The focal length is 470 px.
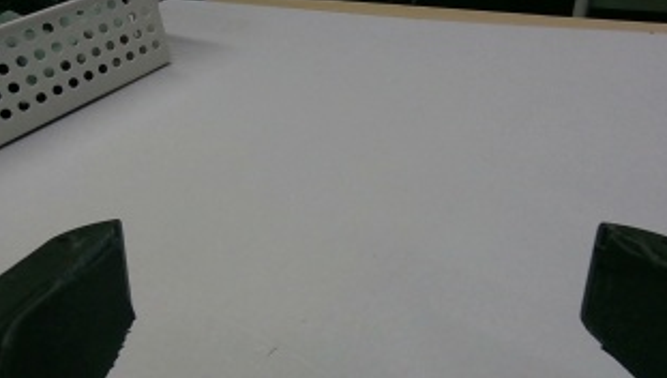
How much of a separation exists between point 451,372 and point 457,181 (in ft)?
0.391

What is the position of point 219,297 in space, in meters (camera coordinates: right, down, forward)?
(-0.053, 0.051, 0.214)

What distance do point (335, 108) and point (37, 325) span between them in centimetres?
30.5

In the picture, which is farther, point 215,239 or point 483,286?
point 215,239

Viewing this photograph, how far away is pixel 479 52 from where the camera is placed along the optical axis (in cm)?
39.9

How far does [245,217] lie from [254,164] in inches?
2.12

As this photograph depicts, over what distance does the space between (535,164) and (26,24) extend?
0.375m

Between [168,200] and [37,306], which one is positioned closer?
[37,306]

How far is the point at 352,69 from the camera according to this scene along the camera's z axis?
0.404 meters

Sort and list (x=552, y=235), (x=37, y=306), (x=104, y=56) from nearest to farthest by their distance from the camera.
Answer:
(x=37, y=306) < (x=552, y=235) < (x=104, y=56)

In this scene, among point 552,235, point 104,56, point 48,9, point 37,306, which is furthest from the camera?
point 104,56

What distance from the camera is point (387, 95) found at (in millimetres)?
358

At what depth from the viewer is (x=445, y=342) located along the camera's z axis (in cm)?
18.4

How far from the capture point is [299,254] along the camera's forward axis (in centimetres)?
23.2

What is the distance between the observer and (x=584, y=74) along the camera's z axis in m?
0.349

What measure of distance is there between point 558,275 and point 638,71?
0.217m

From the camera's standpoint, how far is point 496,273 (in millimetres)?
209

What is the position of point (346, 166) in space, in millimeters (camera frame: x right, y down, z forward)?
(8, -14, 288)

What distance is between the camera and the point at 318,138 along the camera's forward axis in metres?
0.318

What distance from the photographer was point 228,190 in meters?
0.282

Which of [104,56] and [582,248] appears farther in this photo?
[104,56]

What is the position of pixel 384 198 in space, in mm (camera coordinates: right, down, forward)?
(28, 6, 260)

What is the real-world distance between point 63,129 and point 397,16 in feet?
1.235
